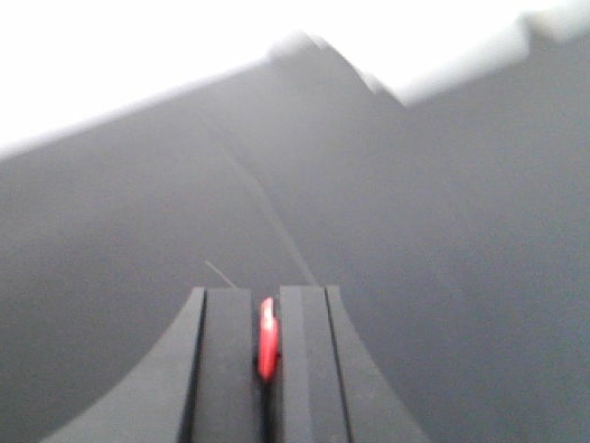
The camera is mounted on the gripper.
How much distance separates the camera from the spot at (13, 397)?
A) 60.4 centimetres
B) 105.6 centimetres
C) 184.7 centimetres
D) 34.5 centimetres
D
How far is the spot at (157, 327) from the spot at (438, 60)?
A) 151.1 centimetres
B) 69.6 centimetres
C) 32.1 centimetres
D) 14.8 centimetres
C
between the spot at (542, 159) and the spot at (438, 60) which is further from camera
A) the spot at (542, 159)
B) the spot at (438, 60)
B
